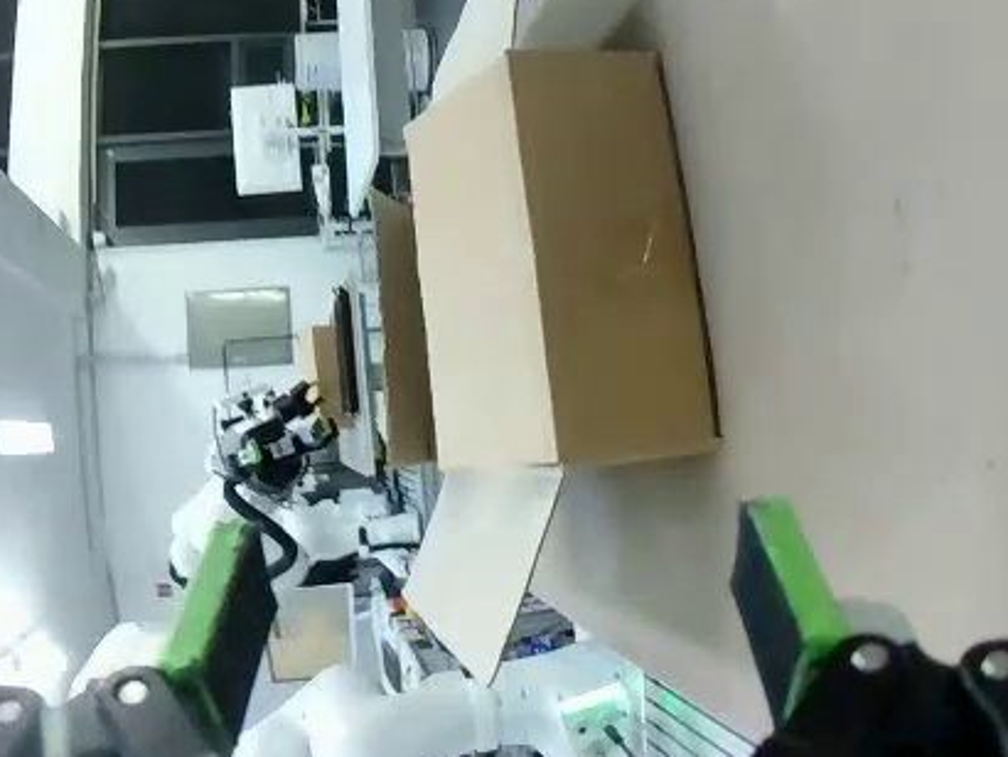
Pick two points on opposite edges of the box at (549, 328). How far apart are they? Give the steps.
True span ≈ 17.8 cm
Edge pixels: (426, 328), (704, 328)
Apparent span = 704 - 426 = 278 px
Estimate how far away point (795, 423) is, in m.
0.425
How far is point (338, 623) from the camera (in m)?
3.332
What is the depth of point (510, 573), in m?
0.496
